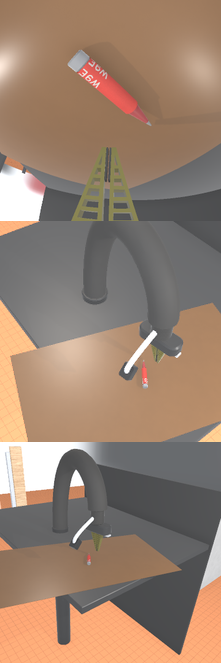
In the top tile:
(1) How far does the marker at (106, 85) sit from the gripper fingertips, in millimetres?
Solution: Approx. 61 millimetres.
